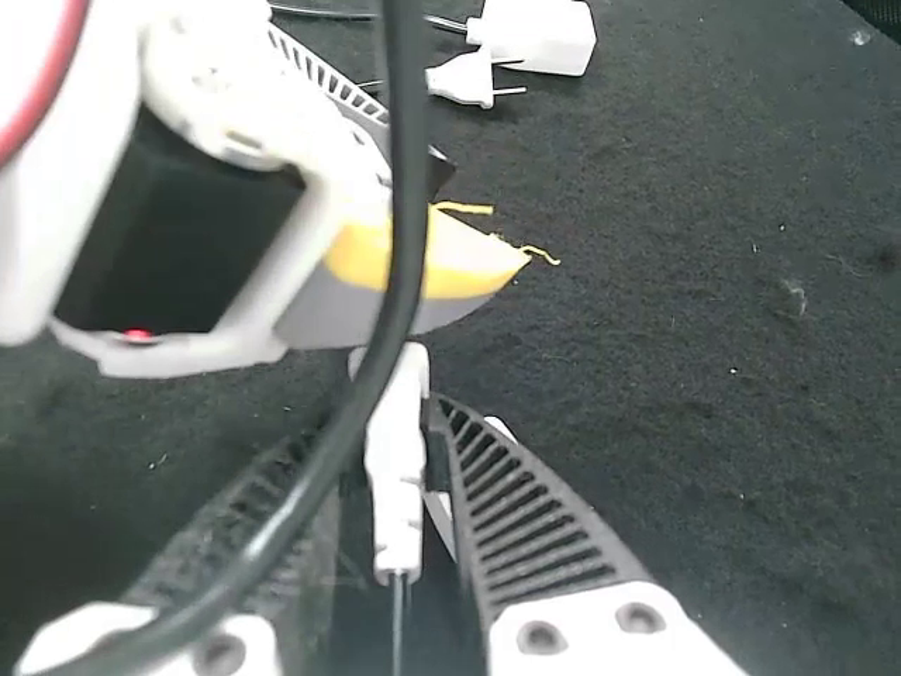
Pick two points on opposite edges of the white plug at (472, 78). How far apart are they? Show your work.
True span ≈ 2.3 cm
Endpoints: (463, 55), (485, 108)
Apparent span = √((485 − 463)² + (108 − 55)²) = 57 px
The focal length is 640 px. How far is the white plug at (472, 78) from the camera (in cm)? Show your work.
Depth = focal length × true span ÷ apparent span = 640 × 2.3 ÷ 57 = 25.8 cm
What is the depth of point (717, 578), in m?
0.189
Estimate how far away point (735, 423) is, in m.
0.217
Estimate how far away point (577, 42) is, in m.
0.280
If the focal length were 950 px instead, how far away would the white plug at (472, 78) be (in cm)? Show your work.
Depth = focal length × true span ÷ apparent span = 950 × 2.3 ÷ 57 = 38.3 cm
